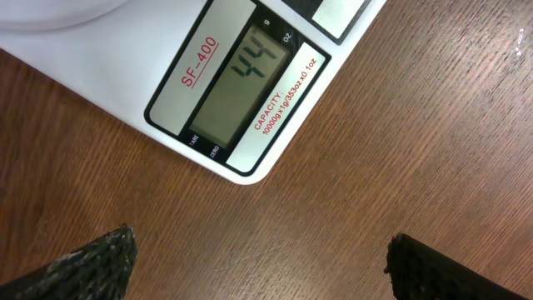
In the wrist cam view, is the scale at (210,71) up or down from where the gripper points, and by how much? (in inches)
up by 2.0
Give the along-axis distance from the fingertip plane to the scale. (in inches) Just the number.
1.9
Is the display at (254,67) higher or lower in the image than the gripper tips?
higher
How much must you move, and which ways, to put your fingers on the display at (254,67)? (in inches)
left by 0.2 / up by 2.1 / forward by 2.0
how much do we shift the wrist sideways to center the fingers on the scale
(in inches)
left by 0.9
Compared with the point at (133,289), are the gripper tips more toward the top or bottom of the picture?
top
